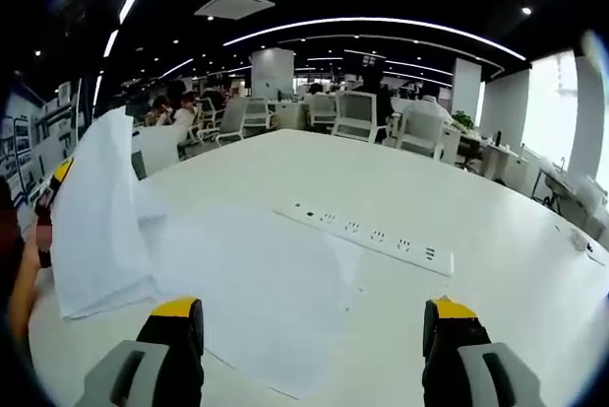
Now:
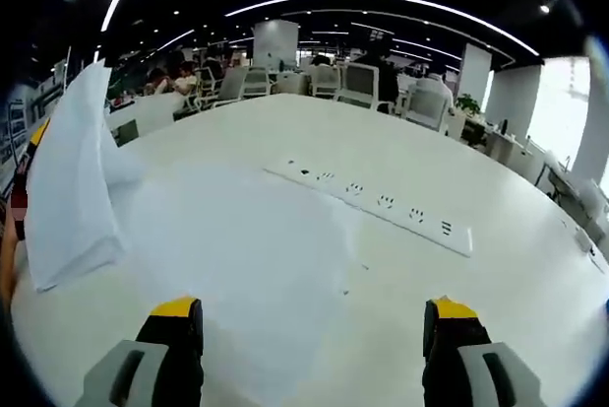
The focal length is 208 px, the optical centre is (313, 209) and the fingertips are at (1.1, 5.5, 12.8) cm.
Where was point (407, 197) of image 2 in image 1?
[398, 230]
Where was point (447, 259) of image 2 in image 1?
[430, 280]
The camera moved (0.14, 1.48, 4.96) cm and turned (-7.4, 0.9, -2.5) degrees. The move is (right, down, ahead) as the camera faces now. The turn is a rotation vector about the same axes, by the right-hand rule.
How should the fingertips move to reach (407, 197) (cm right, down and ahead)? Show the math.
Match in image 1: (398, 230)
Lens distortion: small
With the camera's turn undone = (398, 230) rotated by (7.4, -0.9, 2.5) degrees = (393, 207)
Parallax in x = 393 - 407 = -14 px
Pixels from centre = 393 - 313 = 80 px
Depth = (focal length · move right - pixels from centre · move ahead) / parallax = (208 · 0.14 - 80 · 4.96) / (-14) = (29.12 - 396.8) / (-14) = -367.68 / (-14) = 26.3 cm
Right of the camera ≈ 12.9 cm
Down from the camera ≈ -1.7 cm
From the fingertips = (right, down, depth) - fingertips = (12.9, -1.7, 26.3) - (1.1, 5.5, 12.8) = (11.8, -7.2, 13.5) cm
Between the fingers? no
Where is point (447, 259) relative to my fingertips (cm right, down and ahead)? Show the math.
Match in image 1: (430, 280)
Lens distortion: too large to triangulate
Depth ≈ 17.9 cm
Right of the camera ≈ 13.9 cm
Down from the camera ≈ 5.2 cm
From the fingertips = (right, down, depth) - fingertips = (13.9, 5.2, 17.9) - (1.1, 5.5, 12.8) = (12.8, -0.3, 5.1) cm
Between the fingers? no
